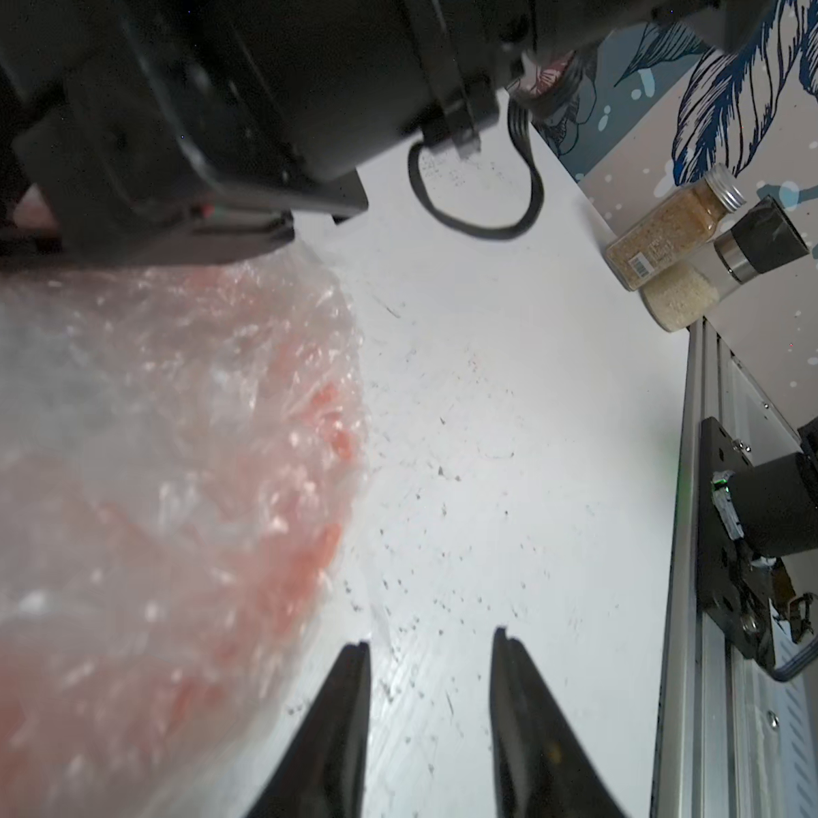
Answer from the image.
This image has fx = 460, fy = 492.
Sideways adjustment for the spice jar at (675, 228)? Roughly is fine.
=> right 22 centimetres
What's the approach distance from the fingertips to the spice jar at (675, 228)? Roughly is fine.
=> about 37 centimetres
